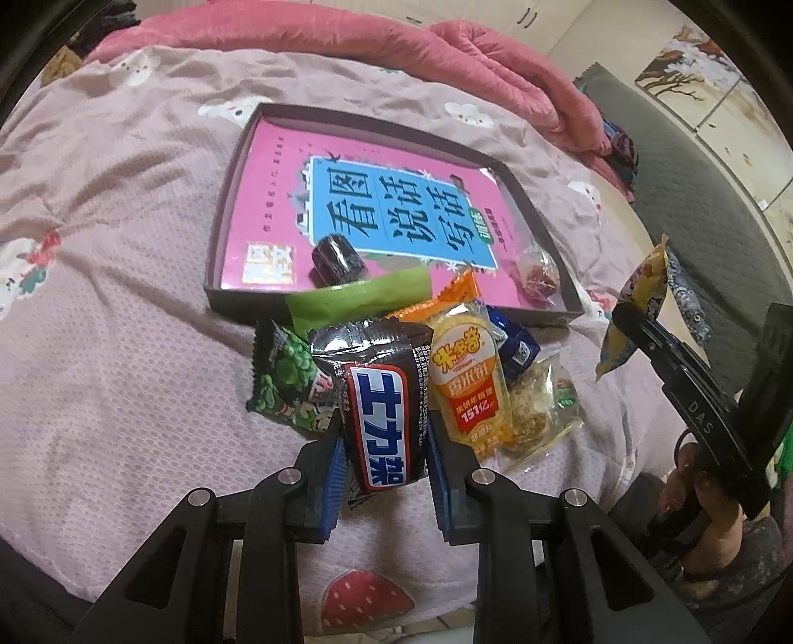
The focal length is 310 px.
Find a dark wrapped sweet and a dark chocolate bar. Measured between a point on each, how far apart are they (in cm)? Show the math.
Dark wrapped sweet: pixel (337, 258), depth ≈ 16.7 cm
Dark chocolate bar: pixel (382, 406), depth ≈ 9.6 cm
Difference in the image plane ≈ 7.2 cm
Depth difference = 16.7 − 9.6 = 7.1 cm
Distance = √(difference in the image plane² + depth difference²) = √(7.2² + 7.1²) = 10.1 cm
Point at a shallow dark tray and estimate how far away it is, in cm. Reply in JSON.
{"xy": [229, 197], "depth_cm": 16.8}
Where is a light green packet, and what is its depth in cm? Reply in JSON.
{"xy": [357, 302], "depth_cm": 14.9}
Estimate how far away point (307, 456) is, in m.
0.089
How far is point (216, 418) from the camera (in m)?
0.130
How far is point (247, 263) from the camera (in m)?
0.170
